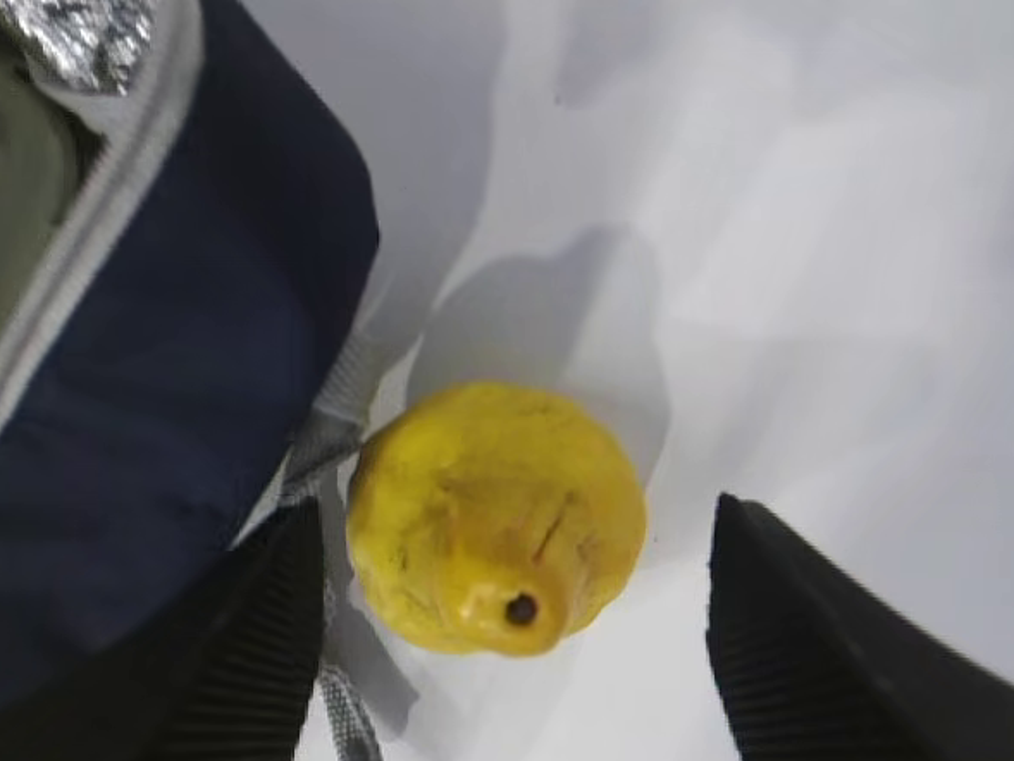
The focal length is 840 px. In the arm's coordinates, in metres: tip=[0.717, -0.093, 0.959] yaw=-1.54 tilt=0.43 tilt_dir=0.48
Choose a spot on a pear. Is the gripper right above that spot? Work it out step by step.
Pear: at (494, 515)
Where the gripper would land: (579, 463)
Gap right in the picture ≈ -0.017 m
Gap up in the picture ≈ -0.008 m
Picture right, in the arm's axes = (cos(yaw), sin(yaw)) = (cos(-1.54), sin(-1.54)) = (0.031, -1.000)
Picture up, in the arm's axes = (-sin(yaw), cos(yaw)) = (1.000, 0.031)
Move = gap right × picture right + gap up × picture up = -0.017 × (0.031, -1.000) + (-0.008) × (1.000, 0.031) = (-0.009, 0.017) m
Goal = tip + move = (0.717, -0.093) + (-0.009, 0.017) = (0.708, -0.076) m
Distance to move = √((-0.009)² + 0.017²) = 0.019 m
Lined up (within 0.02 m)? 0.019 < 0.02, so yes
